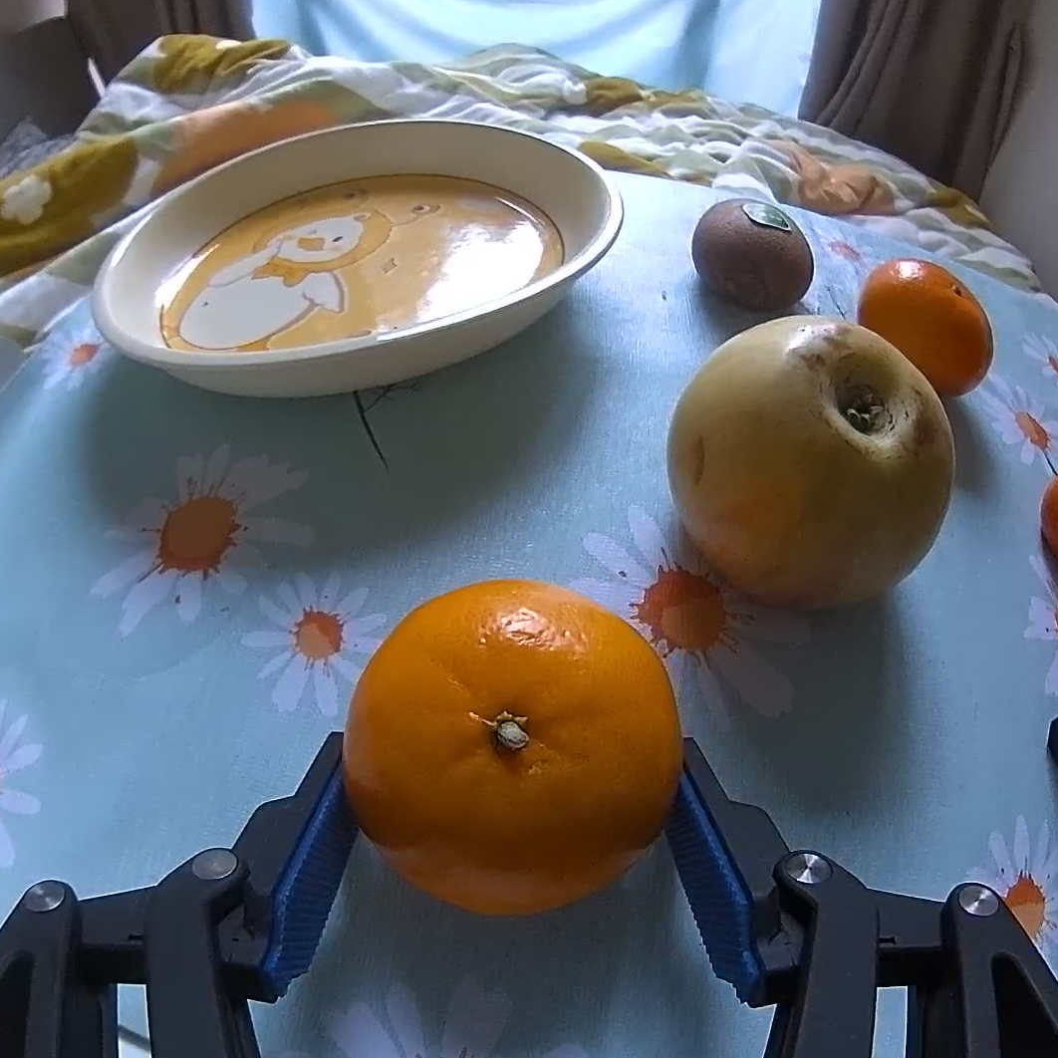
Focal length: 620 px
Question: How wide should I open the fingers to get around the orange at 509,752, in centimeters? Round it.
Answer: Something like 5 centimeters.

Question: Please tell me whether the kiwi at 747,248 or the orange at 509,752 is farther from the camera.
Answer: That would be the kiwi.

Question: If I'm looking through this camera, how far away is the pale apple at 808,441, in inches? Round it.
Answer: Looks like 4 inches.

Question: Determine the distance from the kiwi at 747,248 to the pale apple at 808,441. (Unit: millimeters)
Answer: ~127 millimeters

